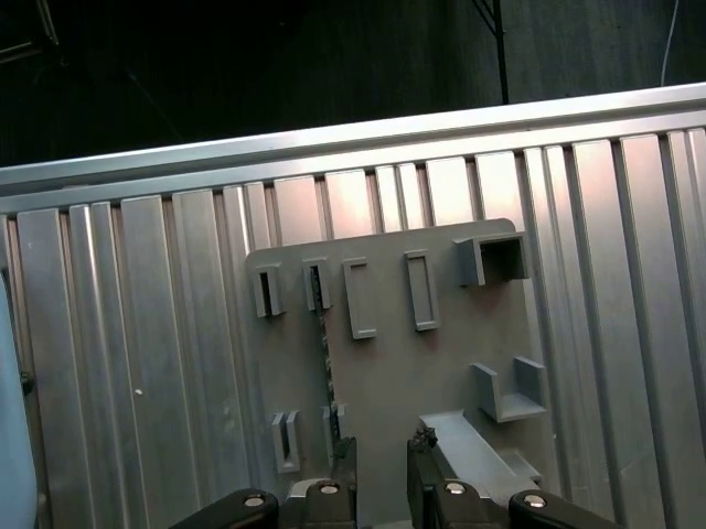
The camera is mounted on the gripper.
[request] what is distance of the grey fixture plate at [441, 363] to the camera
[reply] 33.2 cm
[request] How far is the ribbed counter at [166, 330] from where the picture was taken?
[reply] 33.2 cm
[request] I need the actual distance from the grey fixture plate at [441, 363] to point [622, 261], not the on-screen one.
[reply] 16.7 cm
[request] Give me the depth of point [491, 226].
[reply] 33.7 cm
[request] Let me know whether point [209, 238] is farther from the camera than 20 cm.
[reply] Yes
